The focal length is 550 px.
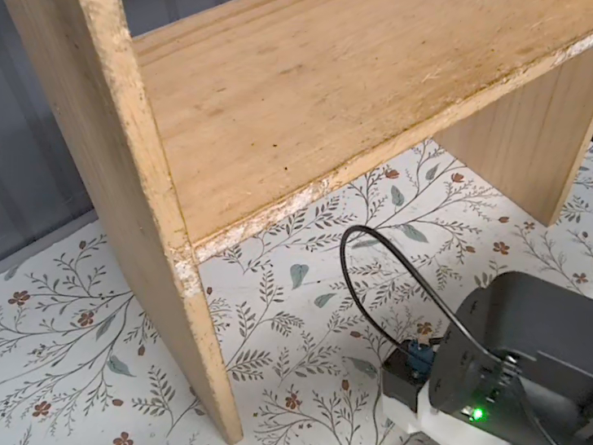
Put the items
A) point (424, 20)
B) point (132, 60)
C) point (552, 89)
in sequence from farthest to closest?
point (552, 89) > point (424, 20) > point (132, 60)

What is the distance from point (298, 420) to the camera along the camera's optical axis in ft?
1.444

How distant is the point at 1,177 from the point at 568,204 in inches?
23.11

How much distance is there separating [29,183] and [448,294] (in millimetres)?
439

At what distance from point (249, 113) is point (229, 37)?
0.087 metres

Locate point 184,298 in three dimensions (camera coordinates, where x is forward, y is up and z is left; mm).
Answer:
(299, -40, 61)

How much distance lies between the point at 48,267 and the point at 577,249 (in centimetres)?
53.6

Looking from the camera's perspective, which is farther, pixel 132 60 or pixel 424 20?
pixel 424 20

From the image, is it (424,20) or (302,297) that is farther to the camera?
(302,297)

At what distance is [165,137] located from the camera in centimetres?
34.3

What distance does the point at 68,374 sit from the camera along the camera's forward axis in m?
0.482

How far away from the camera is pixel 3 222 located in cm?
59.1

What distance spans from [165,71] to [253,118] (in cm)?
8.1

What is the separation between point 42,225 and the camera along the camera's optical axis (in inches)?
24.50

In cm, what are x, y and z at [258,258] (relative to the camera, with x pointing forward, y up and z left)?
(56.3, -3.8, 3.8)

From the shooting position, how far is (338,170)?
319mm

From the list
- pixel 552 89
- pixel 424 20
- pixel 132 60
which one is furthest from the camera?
pixel 552 89

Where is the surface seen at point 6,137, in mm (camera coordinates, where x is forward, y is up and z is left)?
(553, 72, 277)

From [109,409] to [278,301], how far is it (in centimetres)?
17.5

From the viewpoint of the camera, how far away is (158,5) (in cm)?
59.4

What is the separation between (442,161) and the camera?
0.646m

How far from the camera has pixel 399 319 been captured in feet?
1.647
